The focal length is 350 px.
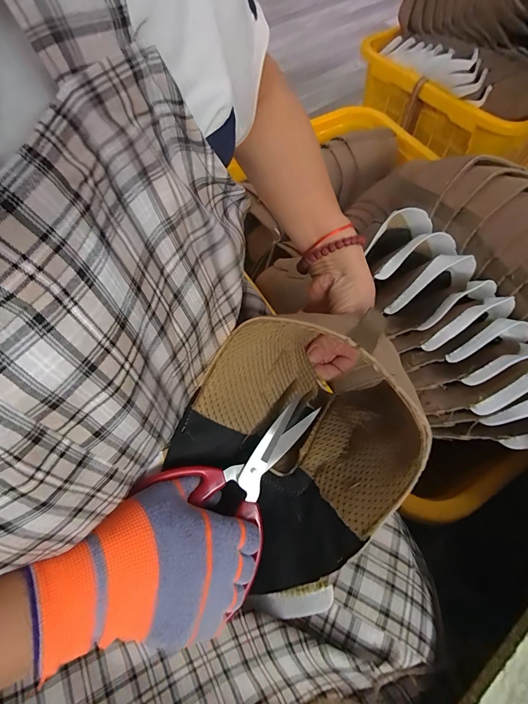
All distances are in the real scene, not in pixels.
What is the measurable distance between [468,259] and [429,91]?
0.698 m

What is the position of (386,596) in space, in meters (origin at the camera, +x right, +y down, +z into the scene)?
(0.093, 0.185, 0.263)

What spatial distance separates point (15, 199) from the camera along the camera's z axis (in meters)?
0.098

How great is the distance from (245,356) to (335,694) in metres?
0.264

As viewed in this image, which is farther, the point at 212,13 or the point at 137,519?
the point at 137,519

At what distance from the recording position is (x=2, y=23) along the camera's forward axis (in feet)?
0.381

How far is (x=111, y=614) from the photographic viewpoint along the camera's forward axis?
0.198m

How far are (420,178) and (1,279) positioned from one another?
57.1 cm

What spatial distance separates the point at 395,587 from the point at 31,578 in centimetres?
24.8

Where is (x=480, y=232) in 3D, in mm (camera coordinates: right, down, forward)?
(286, -157, 457)

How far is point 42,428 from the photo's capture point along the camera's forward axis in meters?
0.134

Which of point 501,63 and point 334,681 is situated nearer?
point 334,681

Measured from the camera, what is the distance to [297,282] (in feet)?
1.810

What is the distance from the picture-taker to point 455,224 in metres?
0.480

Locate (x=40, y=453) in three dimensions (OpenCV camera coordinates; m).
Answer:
(-0.090, 0.041, 0.139)

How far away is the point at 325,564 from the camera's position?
0.842 feet

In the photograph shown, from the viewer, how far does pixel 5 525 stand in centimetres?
15.0

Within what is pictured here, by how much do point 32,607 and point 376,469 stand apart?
0.224 m

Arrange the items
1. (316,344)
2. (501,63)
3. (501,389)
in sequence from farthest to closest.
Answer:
(501,63) > (501,389) > (316,344)

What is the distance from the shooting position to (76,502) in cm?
17.0

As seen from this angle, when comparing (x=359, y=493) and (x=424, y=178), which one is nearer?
(x=359, y=493)

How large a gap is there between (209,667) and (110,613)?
5.21 inches

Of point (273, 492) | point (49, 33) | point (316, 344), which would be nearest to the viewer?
point (49, 33)
